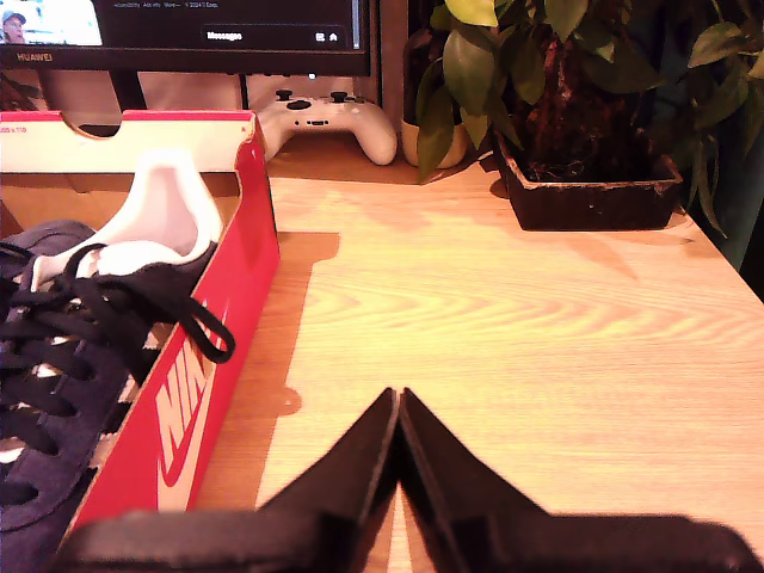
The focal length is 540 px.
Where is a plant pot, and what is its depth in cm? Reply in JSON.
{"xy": [624, 205], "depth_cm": 42.2}
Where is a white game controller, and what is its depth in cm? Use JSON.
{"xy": [290, 116], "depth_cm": 55.3}
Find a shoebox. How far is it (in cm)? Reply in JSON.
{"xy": [60, 172], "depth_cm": 34.9}
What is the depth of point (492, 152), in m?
0.569
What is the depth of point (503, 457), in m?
0.266
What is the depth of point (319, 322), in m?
0.351
